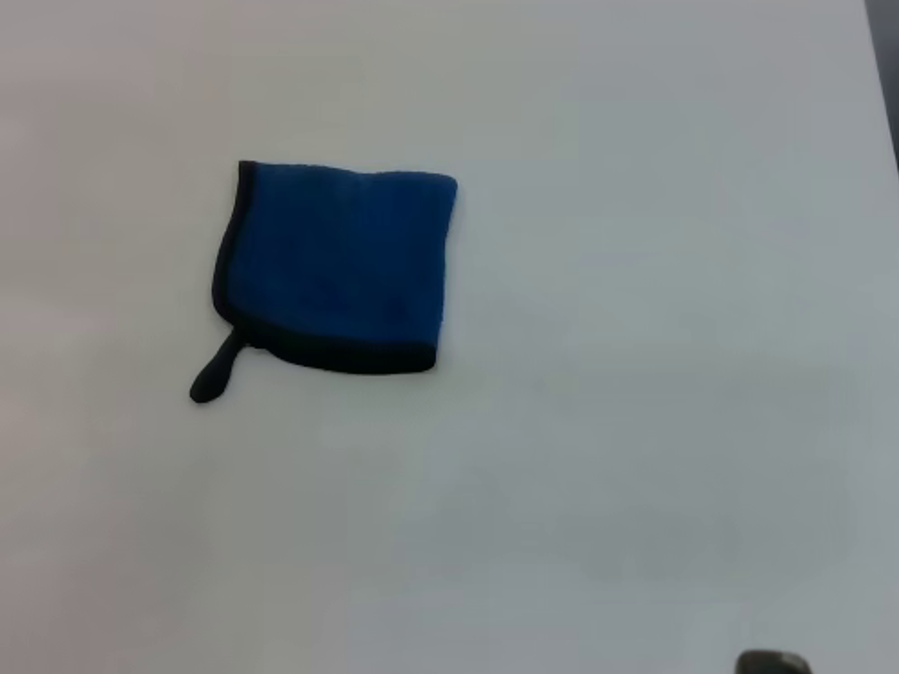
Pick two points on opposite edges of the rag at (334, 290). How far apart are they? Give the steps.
True size: about 11.5 cm
Edges: (214, 277), (444, 302)
Size in pixels = sqrt((444 - 214)^2 + (302 - 277)^2) = 231 px
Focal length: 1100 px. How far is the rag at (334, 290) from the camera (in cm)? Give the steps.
Depth = focal length * true size / size in pixels = 1100 * 11.5 / 231 = 54.8 cm
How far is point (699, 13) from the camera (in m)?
0.676
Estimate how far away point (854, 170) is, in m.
0.620
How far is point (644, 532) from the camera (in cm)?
50.5
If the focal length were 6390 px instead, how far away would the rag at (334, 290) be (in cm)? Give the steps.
Depth = focal length * true size / size in pixels = 6390 * 11.5 / 231 = 318.1 cm
